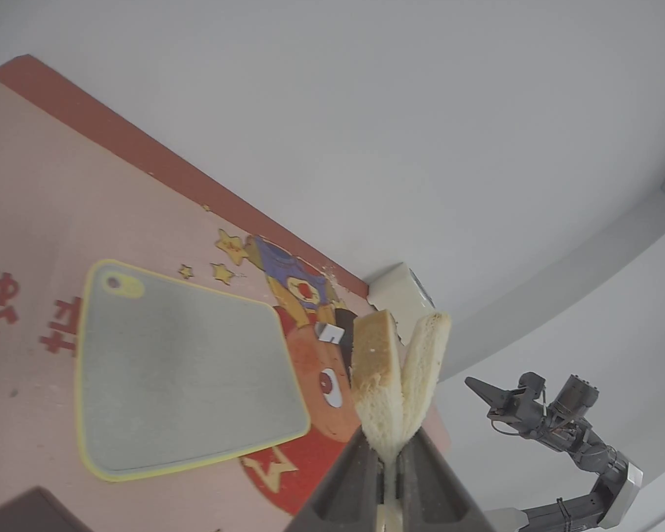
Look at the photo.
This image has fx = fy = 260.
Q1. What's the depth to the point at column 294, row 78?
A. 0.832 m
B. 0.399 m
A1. B. 0.399 m

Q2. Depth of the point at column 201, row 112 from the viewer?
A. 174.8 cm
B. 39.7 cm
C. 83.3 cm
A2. B. 39.7 cm

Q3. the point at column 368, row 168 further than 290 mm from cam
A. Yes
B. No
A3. A. Yes

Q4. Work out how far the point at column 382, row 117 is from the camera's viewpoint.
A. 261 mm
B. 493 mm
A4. B. 493 mm

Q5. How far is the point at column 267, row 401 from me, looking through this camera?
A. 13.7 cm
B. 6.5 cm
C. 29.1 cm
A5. C. 29.1 cm

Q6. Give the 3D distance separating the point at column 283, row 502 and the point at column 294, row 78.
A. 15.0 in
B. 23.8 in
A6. B. 23.8 in

